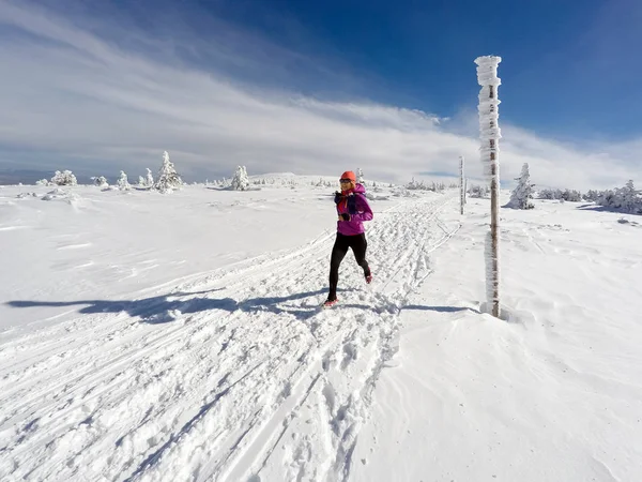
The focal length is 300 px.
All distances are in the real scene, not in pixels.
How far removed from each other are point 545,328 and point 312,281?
424 centimetres

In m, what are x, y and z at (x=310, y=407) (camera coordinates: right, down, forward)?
(-0.10, 1.61, 2.93)

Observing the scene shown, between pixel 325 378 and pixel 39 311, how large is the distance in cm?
498

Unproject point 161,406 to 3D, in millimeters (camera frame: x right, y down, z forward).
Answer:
(-1589, 1642, 3000)

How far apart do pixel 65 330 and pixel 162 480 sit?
11.1ft

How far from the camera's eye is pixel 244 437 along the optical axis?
2619 millimetres

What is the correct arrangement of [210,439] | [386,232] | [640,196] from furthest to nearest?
[640,196] → [386,232] → [210,439]

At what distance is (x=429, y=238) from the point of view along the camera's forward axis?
37.2 ft

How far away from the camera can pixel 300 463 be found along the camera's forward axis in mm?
2400

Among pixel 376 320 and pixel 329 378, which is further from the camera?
pixel 376 320

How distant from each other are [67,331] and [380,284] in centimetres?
532

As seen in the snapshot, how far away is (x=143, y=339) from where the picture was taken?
167 inches

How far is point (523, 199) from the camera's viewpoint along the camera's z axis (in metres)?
33.1

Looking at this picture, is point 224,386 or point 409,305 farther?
point 409,305

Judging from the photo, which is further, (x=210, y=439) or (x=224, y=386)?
(x=224, y=386)

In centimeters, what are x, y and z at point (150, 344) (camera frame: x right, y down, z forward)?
(-232, 141, 411)

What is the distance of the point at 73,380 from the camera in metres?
3.41

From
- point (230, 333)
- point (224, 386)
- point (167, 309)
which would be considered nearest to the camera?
point (224, 386)

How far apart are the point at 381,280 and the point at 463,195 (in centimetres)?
1602

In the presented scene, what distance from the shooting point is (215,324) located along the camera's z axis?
4680 millimetres

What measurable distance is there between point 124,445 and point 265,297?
3407 mm

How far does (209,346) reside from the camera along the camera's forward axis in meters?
4.07

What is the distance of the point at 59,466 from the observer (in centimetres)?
238
